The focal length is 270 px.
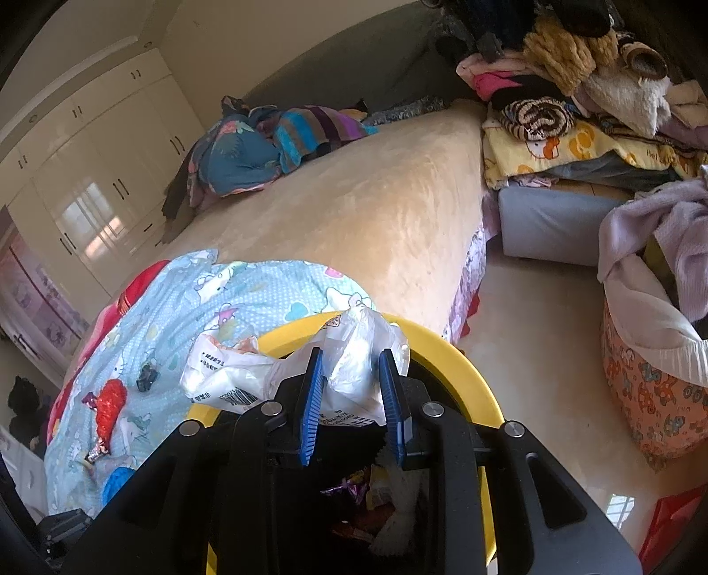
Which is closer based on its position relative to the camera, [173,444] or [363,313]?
[173,444]

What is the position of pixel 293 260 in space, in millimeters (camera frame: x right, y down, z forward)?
(-92, -47, 415)

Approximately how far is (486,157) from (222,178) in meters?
0.94

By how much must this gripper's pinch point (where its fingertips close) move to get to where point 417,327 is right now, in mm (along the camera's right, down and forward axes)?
(45, -9, 61)

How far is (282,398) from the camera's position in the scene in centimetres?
8.7

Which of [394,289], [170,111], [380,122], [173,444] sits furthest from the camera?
[170,111]

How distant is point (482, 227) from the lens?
2.233ft

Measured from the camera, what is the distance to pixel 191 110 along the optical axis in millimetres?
2246

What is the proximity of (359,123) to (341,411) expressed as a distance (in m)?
1.10

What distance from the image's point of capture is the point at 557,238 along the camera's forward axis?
1.977ft

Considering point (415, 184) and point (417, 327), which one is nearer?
point (417, 327)

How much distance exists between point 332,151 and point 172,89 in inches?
112.91

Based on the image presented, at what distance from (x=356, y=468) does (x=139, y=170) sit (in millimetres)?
3165

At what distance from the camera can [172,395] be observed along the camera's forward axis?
0.27 meters

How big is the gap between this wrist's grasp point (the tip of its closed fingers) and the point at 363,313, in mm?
26

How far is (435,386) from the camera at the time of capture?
6.99 inches

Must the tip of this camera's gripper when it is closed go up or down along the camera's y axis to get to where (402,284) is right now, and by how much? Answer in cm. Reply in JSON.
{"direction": "up", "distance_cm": 4.6}

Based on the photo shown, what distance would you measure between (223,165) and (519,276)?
115.4 cm

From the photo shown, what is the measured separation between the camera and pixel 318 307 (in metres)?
0.34

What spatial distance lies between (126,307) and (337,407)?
891mm

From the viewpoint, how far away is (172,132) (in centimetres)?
215.0

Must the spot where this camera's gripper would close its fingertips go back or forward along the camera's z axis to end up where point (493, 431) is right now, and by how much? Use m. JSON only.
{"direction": "back", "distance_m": 0.061}

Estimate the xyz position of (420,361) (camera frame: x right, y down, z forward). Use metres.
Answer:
(0.049, 0.051, 0.186)

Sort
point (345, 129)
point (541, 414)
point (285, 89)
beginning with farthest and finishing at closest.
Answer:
point (285, 89) > point (345, 129) > point (541, 414)

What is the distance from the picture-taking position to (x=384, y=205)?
0.45 meters

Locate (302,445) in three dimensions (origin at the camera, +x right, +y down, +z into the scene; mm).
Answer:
(-14, 44, 68)

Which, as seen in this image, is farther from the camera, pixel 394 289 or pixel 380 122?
pixel 380 122
